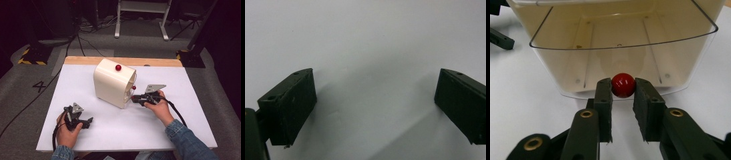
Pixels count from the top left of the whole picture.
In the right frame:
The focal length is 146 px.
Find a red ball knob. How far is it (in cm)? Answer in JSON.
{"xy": [623, 85], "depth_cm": 9.5}
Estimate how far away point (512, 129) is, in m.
0.15
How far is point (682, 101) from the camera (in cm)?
14.9
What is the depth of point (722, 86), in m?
0.16
